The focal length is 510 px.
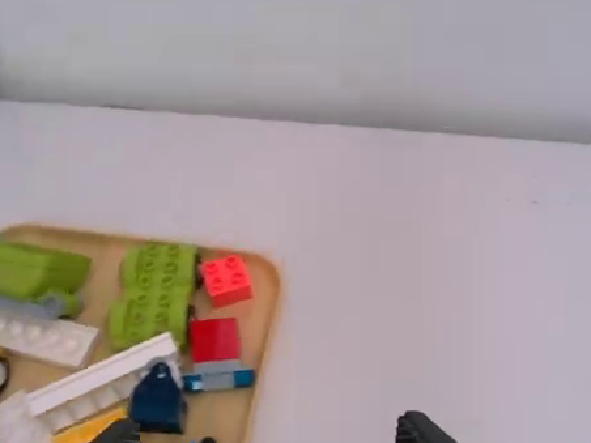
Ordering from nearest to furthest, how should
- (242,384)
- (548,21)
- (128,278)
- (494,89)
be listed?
(242,384) → (128,278) → (548,21) → (494,89)

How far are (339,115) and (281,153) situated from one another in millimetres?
88

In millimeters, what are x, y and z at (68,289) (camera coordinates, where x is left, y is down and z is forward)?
(178, 53, 386)

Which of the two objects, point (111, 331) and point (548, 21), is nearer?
point (111, 331)

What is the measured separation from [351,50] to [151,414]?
37.7 centimetres

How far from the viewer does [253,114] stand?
579 mm

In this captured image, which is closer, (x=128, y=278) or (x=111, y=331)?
(x=111, y=331)

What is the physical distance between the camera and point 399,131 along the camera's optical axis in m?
0.54

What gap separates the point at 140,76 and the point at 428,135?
1.036ft

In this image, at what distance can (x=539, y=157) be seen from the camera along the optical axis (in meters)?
0.51

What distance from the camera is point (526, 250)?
16.87 inches

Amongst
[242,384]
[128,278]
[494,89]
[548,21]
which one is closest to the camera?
[242,384]

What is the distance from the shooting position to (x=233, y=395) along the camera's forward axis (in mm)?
342

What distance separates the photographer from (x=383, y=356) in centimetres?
36.5

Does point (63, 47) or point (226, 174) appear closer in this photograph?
point (226, 174)

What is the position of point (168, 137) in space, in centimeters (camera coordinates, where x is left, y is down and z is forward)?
(13.5, -8.8, 54.2)

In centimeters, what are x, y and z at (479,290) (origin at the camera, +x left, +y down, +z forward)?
(-14.3, 5.4, 40.2)

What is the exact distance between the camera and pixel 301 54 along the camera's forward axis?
51.8cm

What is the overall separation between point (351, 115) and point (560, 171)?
211 millimetres

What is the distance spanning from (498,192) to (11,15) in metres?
0.52

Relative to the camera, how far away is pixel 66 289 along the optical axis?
382mm

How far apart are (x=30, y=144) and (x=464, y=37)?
1.481 ft

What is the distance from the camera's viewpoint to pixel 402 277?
41.2cm
